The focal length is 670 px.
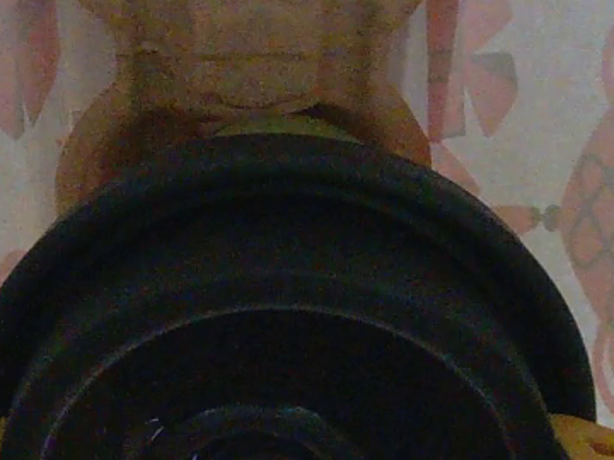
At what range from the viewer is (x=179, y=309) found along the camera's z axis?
70 millimetres

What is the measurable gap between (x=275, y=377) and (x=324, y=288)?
0.015m

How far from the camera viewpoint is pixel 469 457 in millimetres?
81

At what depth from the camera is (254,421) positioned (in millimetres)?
77

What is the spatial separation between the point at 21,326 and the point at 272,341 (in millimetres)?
35

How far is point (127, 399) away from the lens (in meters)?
0.077

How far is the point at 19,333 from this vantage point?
8.7 cm

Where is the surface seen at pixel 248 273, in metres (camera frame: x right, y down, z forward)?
(-0.006, 0.005, 0.070)

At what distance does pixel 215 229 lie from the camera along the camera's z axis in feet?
0.258

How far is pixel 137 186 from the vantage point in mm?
81

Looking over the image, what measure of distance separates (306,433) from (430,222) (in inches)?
1.19

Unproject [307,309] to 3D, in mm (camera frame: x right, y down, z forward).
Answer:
(0, 8, 70)

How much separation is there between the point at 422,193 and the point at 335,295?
0.020 m

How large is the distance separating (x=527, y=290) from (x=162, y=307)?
0.049m

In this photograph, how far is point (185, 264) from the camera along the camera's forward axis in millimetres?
73

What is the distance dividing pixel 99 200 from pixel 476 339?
47mm

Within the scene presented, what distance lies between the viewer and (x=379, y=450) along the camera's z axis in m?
0.082

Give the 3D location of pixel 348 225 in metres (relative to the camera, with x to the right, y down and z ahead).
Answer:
(0.005, -0.001, 0.081)
